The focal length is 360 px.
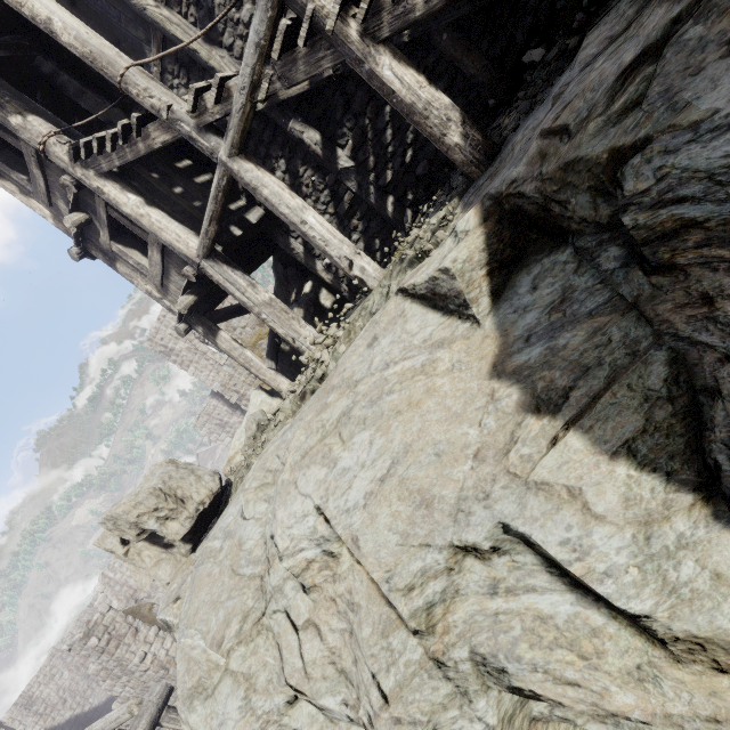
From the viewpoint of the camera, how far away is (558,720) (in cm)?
259

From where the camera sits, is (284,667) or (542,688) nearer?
(542,688)

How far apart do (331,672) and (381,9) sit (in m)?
6.73

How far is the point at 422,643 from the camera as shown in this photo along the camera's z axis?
2830mm

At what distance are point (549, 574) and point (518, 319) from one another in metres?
1.92

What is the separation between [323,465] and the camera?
4.05m

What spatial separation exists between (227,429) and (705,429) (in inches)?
1053

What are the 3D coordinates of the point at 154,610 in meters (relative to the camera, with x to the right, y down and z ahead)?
(-9.15, 10.69, 15.87)

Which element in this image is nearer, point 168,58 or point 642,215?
point 642,215

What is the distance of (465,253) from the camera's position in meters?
3.39

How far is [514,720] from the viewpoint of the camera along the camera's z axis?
8.72 feet

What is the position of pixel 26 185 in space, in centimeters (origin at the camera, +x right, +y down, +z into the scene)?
(-730, -388, 788)

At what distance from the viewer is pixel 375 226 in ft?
25.5

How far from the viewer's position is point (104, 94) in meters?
7.97

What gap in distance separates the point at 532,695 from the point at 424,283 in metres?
3.36

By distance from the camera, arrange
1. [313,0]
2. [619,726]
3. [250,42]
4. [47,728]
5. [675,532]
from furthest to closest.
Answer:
[47,728] → [250,42] → [313,0] → [619,726] → [675,532]

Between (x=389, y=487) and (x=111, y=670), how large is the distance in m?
19.3

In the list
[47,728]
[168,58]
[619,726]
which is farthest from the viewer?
[47,728]

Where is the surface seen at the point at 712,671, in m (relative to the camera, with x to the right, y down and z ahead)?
(1.70, 1.50, 1.79)

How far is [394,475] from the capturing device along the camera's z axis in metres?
3.26

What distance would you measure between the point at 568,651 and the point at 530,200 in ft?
10.8

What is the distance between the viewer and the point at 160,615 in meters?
6.19

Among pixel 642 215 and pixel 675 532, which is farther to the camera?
pixel 642 215
